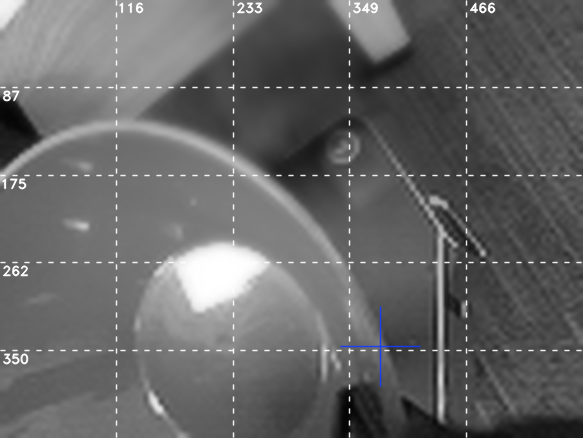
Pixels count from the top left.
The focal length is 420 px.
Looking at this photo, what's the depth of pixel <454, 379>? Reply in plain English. The range from the camera to pixel <454, 379> is 24.1 in.
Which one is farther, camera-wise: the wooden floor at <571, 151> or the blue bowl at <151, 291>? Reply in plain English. From the camera's viewpoint, the farther of the wooden floor at <571, 151> and the blue bowl at <151, 291> is the wooden floor.
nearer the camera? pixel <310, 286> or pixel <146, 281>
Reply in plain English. Checking pixel <310, 286> against pixel <146, 281>, the one with less depth is pixel <310, 286>.
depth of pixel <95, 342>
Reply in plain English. The range from the camera to pixel <95, 342> is 7.8 in.
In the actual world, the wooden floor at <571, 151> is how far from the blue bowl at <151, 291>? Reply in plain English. The distance from the wooden floor at <571, 151> to the blue bowl at <151, 291> is 32.0 in.
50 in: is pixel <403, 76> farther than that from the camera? No
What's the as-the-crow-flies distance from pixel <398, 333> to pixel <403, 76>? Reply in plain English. From pixel <398, 333> to pixel <403, 76> it is 21.3 in.
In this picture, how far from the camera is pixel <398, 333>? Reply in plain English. Relative to the camera, pixel <398, 333> sits at a depth of 24.0 in.
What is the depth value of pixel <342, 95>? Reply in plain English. In camera coordinates, pixel <342, 95> has a depth of 37.6 in.
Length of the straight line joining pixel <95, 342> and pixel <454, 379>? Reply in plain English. Taking depth into account, pixel <95, 342> and pixel <454, 379> are 22.0 in apart.
